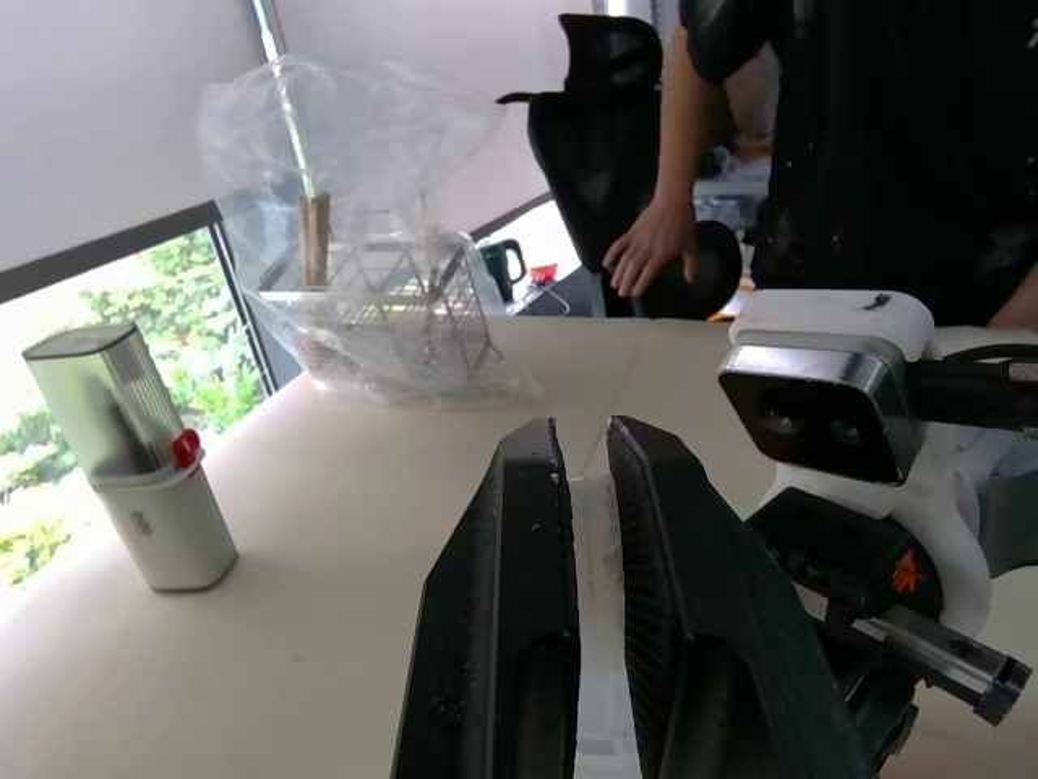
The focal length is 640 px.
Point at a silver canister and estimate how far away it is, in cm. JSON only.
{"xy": [133, 458], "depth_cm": 42.2}
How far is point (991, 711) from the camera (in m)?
0.14
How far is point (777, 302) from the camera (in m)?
0.17
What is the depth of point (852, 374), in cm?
14.4
